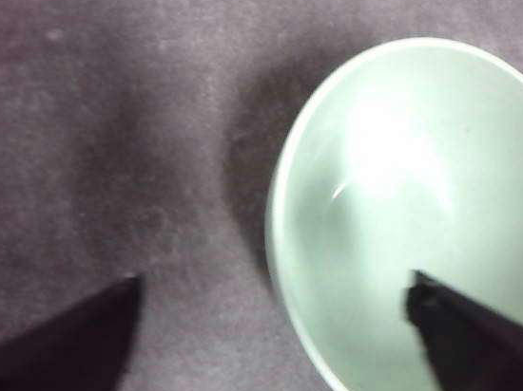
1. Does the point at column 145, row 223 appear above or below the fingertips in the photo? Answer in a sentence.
The point at column 145, row 223 appears above the fingertips in the photo.
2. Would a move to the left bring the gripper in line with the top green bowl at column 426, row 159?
no
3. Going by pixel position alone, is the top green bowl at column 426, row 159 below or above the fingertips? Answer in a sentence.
In the image, the top green bowl at column 426, row 159 is above the fingertips.
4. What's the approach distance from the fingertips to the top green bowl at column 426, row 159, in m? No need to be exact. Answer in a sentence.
The axial distance from the jaws to the top green bowl at column 426, row 159 is 0.09 meters.
